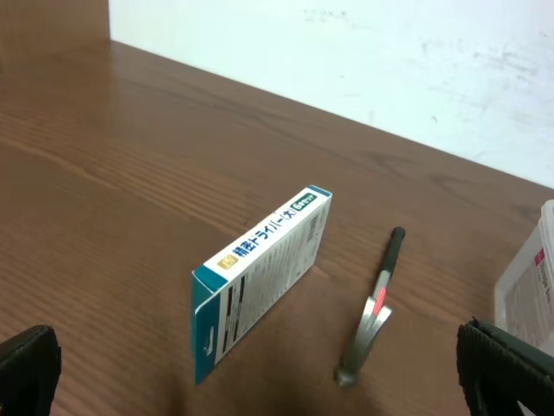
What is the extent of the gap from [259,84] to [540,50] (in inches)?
15.71

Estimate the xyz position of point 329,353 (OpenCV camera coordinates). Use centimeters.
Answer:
(3.8, 10.6, 27.4)

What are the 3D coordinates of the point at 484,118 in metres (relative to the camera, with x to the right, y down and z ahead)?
(0.298, -0.129, 0.540)

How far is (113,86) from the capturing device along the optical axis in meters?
0.542

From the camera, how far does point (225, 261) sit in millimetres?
216

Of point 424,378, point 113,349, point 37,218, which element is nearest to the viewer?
point 113,349

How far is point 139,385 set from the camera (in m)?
0.229

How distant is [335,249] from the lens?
0.363m

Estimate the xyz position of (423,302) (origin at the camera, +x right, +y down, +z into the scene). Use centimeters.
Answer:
(12.9, 8.3, 33.1)

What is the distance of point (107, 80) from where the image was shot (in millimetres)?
553

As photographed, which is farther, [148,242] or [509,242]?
[509,242]

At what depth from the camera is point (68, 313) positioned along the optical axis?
257mm

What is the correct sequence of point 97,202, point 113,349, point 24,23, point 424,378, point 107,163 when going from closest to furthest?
point 113,349
point 424,378
point 97,202
point 107,163
point 24,23

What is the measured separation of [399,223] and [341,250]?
0.094 metres

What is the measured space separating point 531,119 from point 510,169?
80mm

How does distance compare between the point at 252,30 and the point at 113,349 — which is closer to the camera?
the point at 113,349

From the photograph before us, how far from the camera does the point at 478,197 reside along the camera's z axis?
49.5cm

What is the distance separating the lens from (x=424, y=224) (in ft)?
1.390

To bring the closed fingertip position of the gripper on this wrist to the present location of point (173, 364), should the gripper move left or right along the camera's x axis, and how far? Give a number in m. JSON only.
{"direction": "left", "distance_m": 0.066}

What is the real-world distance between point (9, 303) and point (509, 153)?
625 millimetres

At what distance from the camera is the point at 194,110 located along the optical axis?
1.739 ft

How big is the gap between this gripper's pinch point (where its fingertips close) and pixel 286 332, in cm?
19.4

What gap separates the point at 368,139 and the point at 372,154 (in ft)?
0.155

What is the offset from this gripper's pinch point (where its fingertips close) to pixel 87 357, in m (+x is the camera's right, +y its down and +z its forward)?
(-0.119, 0.062, 0.141)

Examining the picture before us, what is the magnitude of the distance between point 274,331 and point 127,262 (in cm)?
13.0

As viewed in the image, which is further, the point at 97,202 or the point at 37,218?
the point at 97,202

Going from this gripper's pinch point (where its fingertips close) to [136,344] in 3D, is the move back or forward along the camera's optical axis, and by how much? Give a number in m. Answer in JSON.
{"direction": "forward", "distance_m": 0.154}
